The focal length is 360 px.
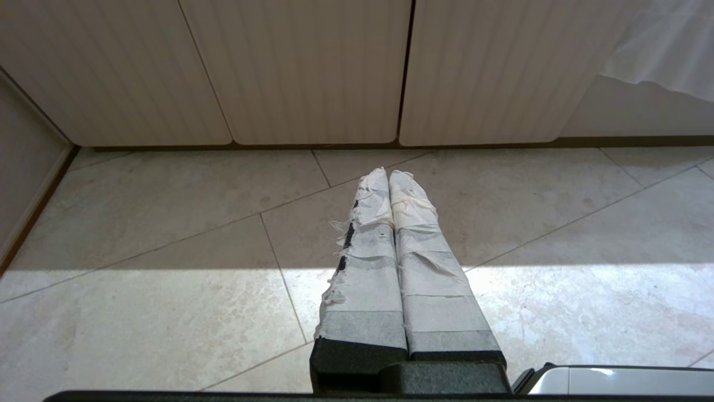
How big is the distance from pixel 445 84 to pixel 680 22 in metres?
0.46

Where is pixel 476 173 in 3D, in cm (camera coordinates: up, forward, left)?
(8.9, 98.2, -32.0)

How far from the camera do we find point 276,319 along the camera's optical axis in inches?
29.85

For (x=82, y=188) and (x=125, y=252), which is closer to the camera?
(x=125, y=252)

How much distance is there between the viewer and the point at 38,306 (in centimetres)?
76.9

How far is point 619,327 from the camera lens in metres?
0.74

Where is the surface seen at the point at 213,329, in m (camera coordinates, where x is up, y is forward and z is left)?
(-0.252, 0.746, 0.298)

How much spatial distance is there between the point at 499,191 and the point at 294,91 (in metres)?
0.57

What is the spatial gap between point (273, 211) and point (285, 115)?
24.1 centimetres

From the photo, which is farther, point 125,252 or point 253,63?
point 125,252

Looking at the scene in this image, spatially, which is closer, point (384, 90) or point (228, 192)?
point (384, 90)

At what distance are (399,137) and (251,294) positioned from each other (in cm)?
54.4

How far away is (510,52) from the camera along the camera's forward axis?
2.473 ft

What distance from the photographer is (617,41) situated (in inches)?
29.17

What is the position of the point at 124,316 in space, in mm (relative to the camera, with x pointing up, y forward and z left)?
(-231, 759, 493)

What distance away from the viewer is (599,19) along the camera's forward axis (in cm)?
69.6

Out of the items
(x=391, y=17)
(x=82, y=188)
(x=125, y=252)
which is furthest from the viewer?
(x=82, y=188)

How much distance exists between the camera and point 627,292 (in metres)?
0.79

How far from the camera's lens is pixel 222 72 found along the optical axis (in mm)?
781

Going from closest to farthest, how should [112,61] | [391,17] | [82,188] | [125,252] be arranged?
1. [391,17]
2. [112,61]
3. [125,252]
4. [82,188]

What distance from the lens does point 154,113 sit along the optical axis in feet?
2.87

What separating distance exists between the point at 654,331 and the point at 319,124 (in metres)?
0.86

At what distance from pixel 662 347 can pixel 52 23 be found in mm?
1352
